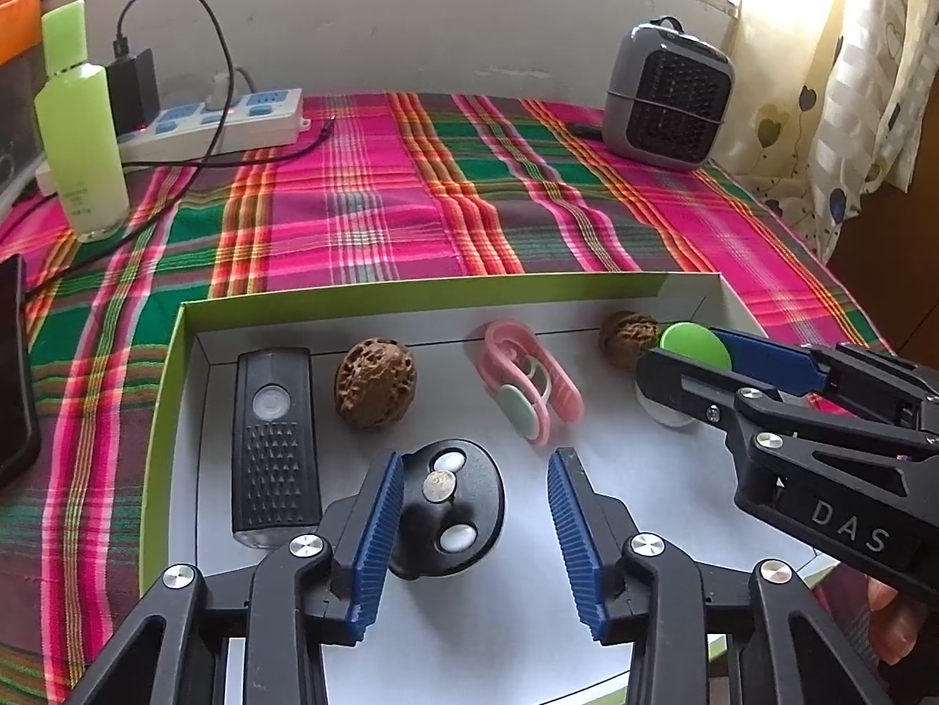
(1) If the frame were rotated by two half-turns, where would the black oval key fob sit relative to the black remote, left or right?
1) left 2) right
Solution: 2
(2) Drawing a vertical line through the power strip, how many of the pink clip and the power strip lie strictly to its left in the picture: one or none?
1) none 2) one
Solution: 1
(3) In standard image pixel coordinates, would the check x(the pink clip) < x(the walnut) pass?
1) yes 2) no
Solution: 2
(4) To slide the black remote to the nearest side edge of the photo, which way should it move, left or right?
1) right 2) left
Solution: 2
(5) When handing tools across in bottom-to-top image order, which of the black oval key fob or the pink clip passes over last?
1) the pink clip 2) the black oval key fob
Solution: 1
(6) If the robot grabbed the walnut when it meant to grab the power strip, did it err to the right or left?
1) left 2) right
Solution: 2
